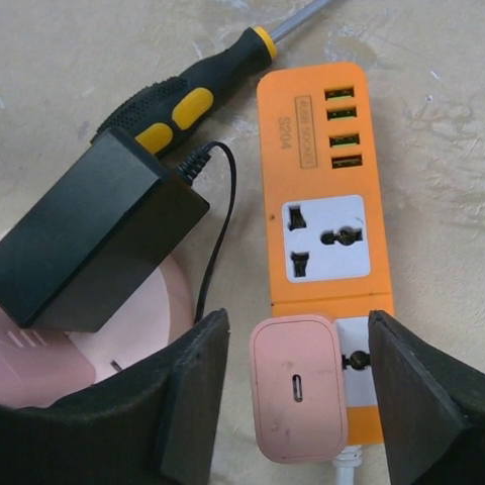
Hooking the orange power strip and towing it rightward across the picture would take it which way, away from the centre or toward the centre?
away from the centre
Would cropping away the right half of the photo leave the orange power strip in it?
no
